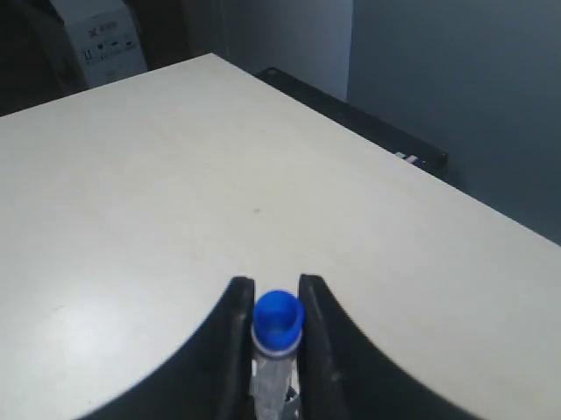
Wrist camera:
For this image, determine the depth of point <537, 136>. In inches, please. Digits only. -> 26.7
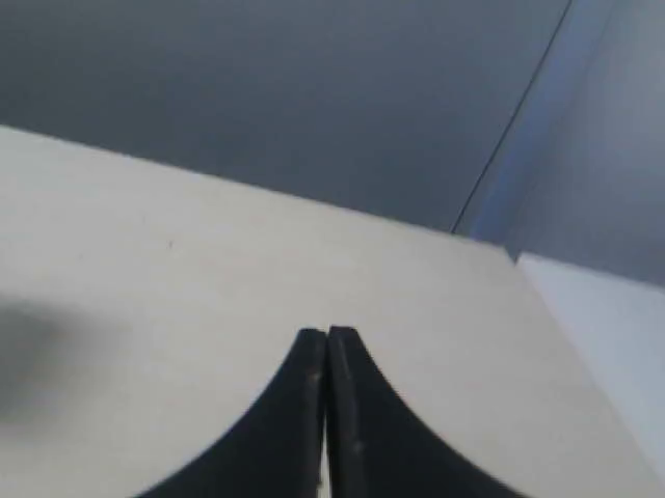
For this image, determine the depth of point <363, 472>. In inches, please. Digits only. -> 2.5
